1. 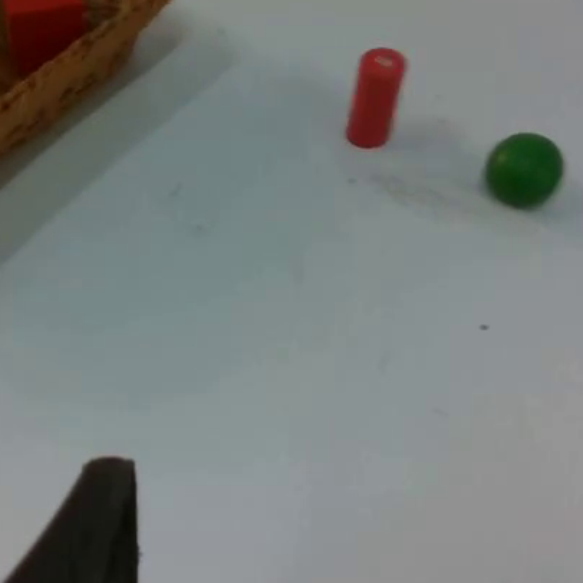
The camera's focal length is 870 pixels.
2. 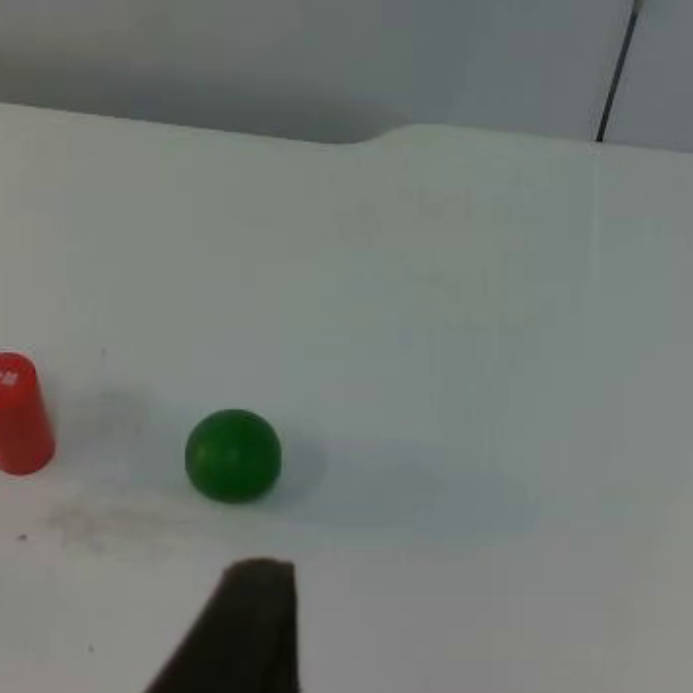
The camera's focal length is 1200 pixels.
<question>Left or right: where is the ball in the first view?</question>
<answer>right</answer>
